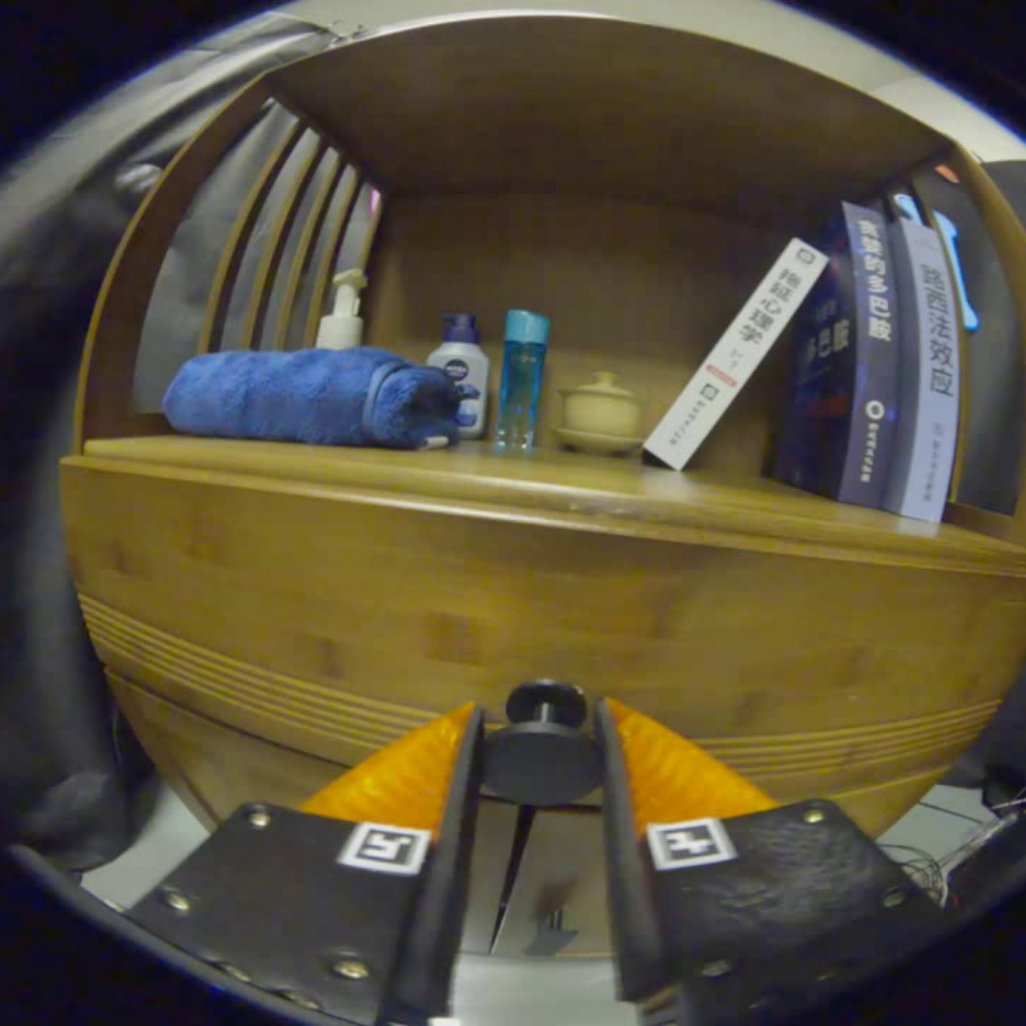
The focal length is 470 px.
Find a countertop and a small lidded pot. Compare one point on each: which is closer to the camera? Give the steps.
Countertop: pixel (603, 492), depth ≈ 14.9 cm
Small lidded pot: pixel (602, 408), depth ≈ 36.3 cm
Comparison: 14.9 < 36.3
Answer: countertop
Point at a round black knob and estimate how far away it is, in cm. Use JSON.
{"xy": [542, 744], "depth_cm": 11.5}
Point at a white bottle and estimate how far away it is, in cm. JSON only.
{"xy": [462, 368], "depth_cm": 39.4}
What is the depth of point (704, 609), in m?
0.143
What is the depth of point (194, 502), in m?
0.143
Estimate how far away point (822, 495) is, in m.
0.279
